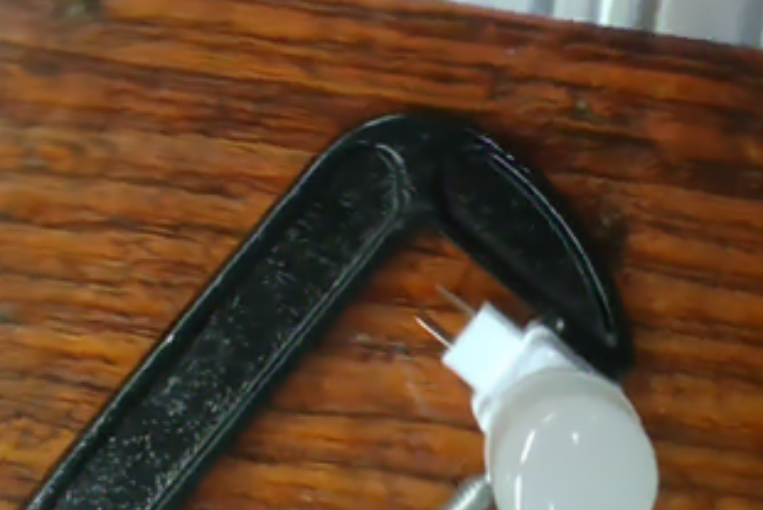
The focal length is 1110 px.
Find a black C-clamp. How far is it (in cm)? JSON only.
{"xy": [412, 173], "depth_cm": 40.3}
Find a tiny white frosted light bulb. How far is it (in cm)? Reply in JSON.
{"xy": [569, 454], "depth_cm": 32.1}
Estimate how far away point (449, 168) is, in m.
0.403
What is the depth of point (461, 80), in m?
0.414
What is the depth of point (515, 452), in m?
0.323
